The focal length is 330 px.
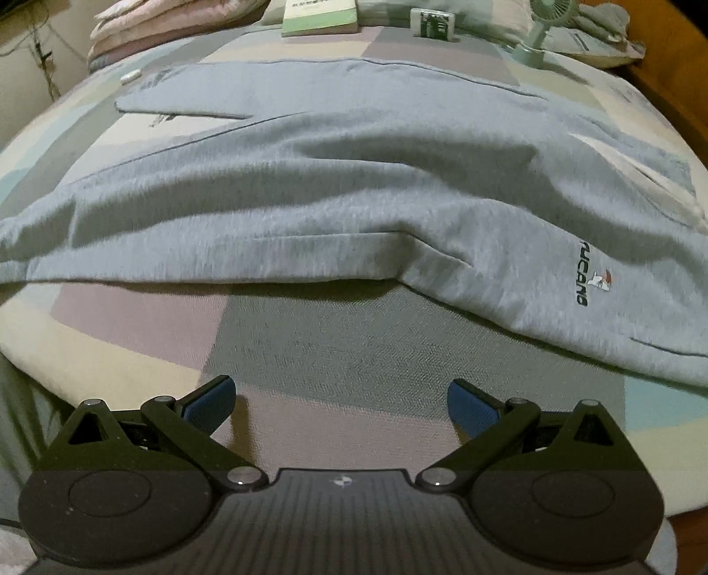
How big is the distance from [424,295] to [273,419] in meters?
0.102

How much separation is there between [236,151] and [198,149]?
0.043m

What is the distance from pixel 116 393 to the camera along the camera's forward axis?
0.507 ft

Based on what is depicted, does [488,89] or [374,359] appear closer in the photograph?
[374,359]

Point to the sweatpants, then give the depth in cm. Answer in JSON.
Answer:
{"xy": [354, 176], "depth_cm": 21.3}

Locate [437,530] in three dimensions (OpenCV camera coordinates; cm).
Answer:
(1.5, 3.6, 4.2)

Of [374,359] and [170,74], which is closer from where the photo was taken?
[374,359]

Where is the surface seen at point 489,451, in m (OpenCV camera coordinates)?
(0.032, 0.033, 0.064)

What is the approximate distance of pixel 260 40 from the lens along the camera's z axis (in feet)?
1.719

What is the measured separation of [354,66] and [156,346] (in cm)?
41.9

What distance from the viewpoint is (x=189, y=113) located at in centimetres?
33.4

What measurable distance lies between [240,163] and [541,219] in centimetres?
20.8

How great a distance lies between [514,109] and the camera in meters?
0.290

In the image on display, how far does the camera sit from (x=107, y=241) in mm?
219

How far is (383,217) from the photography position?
6.27 inches

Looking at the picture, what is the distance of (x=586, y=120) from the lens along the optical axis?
0.289 m

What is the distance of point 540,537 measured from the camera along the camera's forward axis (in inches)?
1.38

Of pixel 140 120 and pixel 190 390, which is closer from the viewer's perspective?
pixel 190 390
